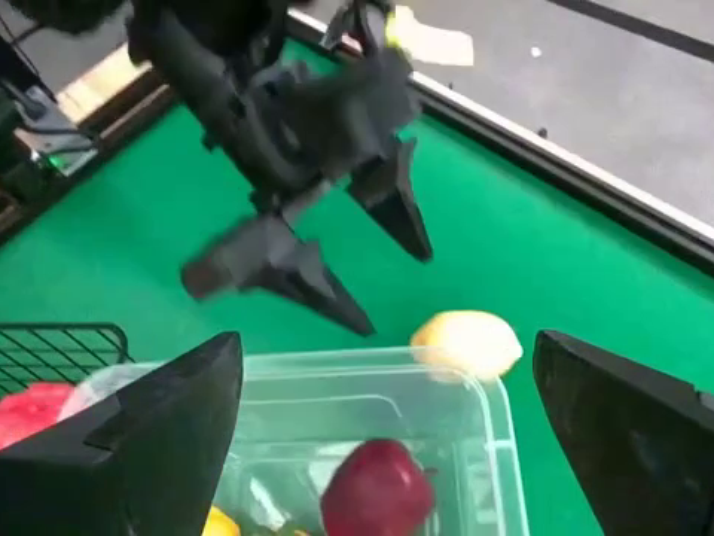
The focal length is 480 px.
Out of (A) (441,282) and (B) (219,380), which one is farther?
(A) (441,282)

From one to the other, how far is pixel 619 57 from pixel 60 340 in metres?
1.838

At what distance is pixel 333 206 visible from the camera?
501 mm

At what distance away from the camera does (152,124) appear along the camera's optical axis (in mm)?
613

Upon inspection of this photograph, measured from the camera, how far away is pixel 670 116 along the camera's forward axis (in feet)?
4.907

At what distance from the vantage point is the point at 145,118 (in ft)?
1.992

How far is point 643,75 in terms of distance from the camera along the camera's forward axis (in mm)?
1588

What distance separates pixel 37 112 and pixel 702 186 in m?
1.579

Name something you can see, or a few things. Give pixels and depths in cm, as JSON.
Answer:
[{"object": "lemon", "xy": [464, 341], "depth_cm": 35.7}]

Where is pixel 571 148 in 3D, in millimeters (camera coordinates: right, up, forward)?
(666, 372, 1511)

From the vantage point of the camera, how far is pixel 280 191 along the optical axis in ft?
0.856

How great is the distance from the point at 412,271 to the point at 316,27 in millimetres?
367

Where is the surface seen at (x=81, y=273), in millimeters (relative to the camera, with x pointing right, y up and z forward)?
(-302, -6, 521)

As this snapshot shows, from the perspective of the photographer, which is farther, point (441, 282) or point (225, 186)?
point (225, 186)

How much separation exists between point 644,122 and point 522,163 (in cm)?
130.5

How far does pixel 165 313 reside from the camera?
0.477 meters

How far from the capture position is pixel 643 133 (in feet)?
4.875
